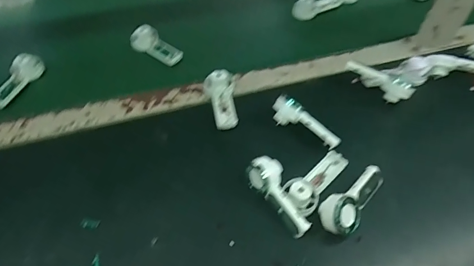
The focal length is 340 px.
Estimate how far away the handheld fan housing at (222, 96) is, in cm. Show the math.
Edge pixels: (216, 69), (223, 130)
True size ~ 8.1 cm
Apparent size = sqrt((223 - 216)**2 + (130 - 69)**2) = 61 px
Distance = focal length * true size / apparent size = 340 * 8.1 / 61 = 45.1 cm
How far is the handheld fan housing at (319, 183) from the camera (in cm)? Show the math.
Edge pixels: (292, 202), (348, 162)
True size ~ 7.6 cm
Apparent size = sqrt((348 - 292)**2 + (202 - 162)**2) = 69 px
Distance = focal length * true size / apparent size = 340 * 7.6 / 69 = 37.4 cm
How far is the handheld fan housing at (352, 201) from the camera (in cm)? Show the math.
Edge pixels: (323, 227), (383, 180)
True size ~ 7.9 cm
Apparent size = sqrt((383 - 323)**2 + (227 - 180)**2) = 76 px
Distance = focal length * true size / apparent size = 340 * 7.9 / 76 = 35.3 cm
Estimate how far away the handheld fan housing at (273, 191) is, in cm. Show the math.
Edge pixels: (256, 157), (297, 238)
True size ~ 9.7 cm
Apparent size = sqrt((297 - 256)**2 + (238 - 157)**2) = 91 px
Distance = focal length * true size / apparent size = 340 * 9.7 / 91 = 36.2 cm
